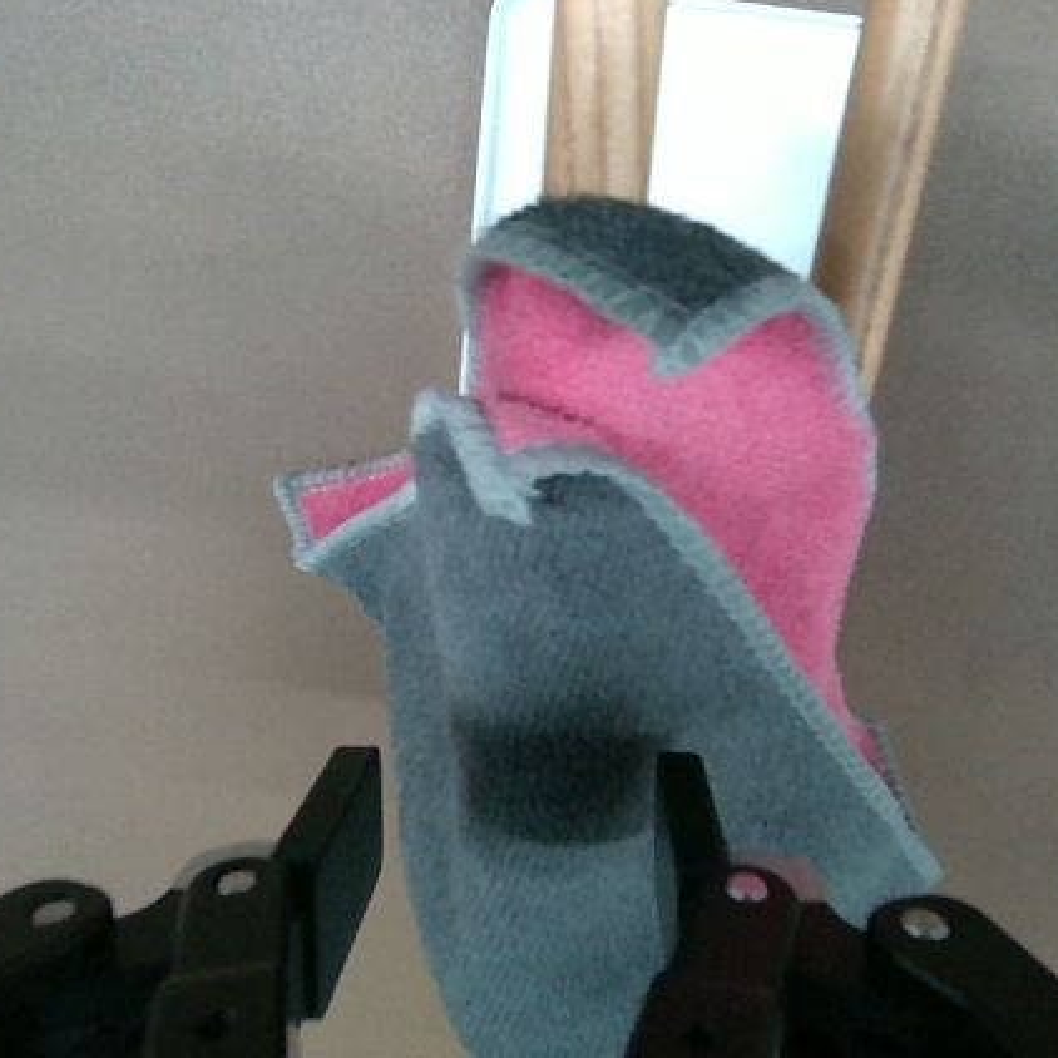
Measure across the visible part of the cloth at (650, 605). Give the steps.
Physical size: about 9.1 cm
Edge pixels: (389, 692), (861, 536)
Apparent size = sqrt((861 - 389)^2 + (692 - 536)^2) = 497 px
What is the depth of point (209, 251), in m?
0.27
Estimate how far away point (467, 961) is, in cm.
17.2
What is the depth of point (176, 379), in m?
0.28
